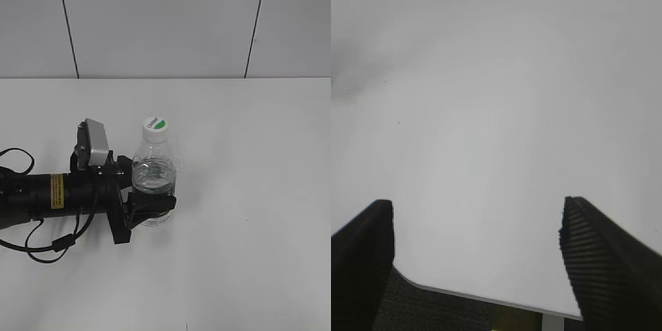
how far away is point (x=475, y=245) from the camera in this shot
358 millimeters
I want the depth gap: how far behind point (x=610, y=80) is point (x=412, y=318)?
536 millimeters
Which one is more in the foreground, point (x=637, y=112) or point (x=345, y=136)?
Point (x=345, y=136)
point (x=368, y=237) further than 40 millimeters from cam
Yes
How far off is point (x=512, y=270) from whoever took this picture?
348 millimeters
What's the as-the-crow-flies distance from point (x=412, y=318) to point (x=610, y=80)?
912 millimeters
